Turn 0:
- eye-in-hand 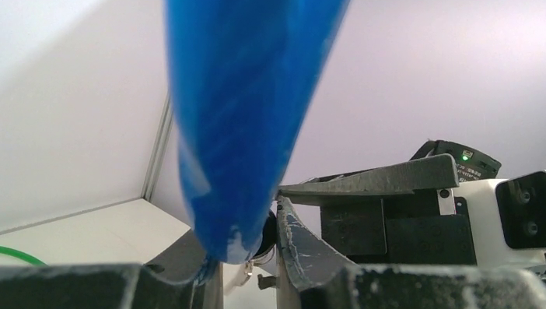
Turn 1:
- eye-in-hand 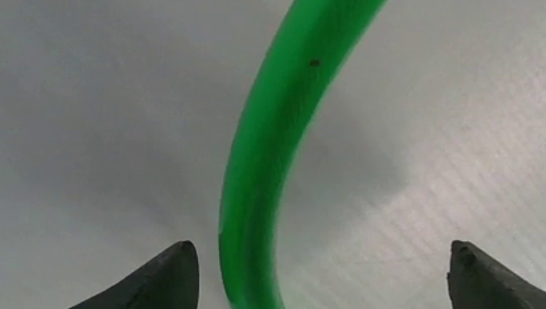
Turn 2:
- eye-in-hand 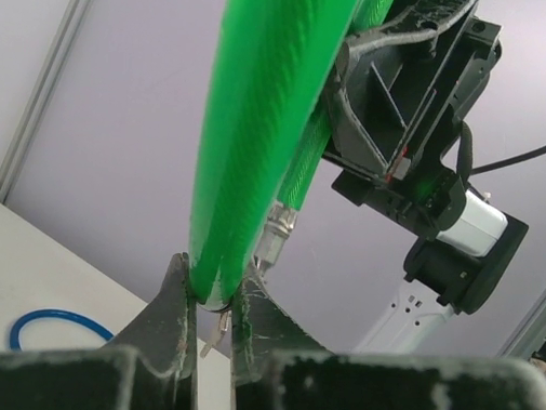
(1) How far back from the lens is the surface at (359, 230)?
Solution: 870mm
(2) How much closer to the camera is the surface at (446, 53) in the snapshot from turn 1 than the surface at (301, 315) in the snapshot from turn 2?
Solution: 746mm
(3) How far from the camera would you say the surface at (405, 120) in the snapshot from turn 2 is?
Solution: 221mm
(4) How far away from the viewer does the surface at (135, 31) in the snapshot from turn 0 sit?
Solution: 856mm
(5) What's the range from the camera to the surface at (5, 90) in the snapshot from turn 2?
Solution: 852mm
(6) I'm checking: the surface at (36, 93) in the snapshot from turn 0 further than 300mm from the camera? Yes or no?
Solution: yes
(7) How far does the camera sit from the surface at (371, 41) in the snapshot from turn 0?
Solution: 855mm
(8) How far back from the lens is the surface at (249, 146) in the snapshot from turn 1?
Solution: 159mm
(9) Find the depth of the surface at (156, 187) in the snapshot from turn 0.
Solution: 1129mm
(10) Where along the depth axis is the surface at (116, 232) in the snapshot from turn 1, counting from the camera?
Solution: 167mm
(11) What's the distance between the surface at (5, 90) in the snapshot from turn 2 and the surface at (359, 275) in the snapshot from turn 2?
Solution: 763mm
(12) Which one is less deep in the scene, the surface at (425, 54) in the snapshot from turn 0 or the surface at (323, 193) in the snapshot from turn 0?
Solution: the surface at (323, 193) in the snapshot from turn 0
